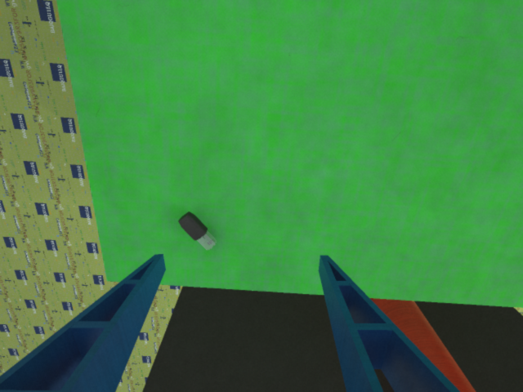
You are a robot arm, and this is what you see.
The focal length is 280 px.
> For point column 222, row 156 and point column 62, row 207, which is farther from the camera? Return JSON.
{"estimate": "point column 62, row 207"}
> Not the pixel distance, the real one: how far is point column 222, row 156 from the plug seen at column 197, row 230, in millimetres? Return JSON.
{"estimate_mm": 72}
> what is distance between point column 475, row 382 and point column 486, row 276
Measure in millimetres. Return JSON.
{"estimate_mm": 383}
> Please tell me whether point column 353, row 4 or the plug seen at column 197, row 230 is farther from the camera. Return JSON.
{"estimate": "plug seen at column 197, row 230"}
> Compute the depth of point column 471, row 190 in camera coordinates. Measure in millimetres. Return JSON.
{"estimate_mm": 247}
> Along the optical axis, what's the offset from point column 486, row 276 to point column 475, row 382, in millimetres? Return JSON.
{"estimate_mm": 227}
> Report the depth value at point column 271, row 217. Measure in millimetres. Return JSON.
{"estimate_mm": 259}
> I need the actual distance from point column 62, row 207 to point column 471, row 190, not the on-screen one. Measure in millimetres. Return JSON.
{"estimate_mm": 1221}
